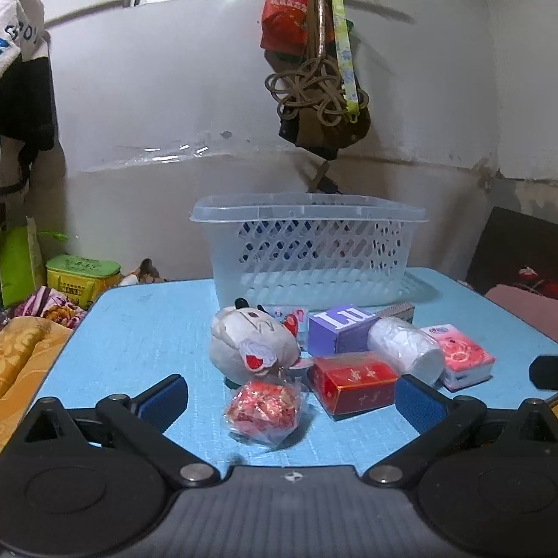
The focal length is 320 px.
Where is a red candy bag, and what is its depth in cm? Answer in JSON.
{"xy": [265, 410], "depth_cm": 19.0}
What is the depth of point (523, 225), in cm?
103.6
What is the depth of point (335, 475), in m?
0.059
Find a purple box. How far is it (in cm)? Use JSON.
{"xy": [340, 329], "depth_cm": 26.9}
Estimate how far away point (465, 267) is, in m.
1.349
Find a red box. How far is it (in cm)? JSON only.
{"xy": [353, 382], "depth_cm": 21.9}
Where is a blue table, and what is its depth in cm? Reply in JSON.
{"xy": [141, 335], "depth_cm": 32.7}
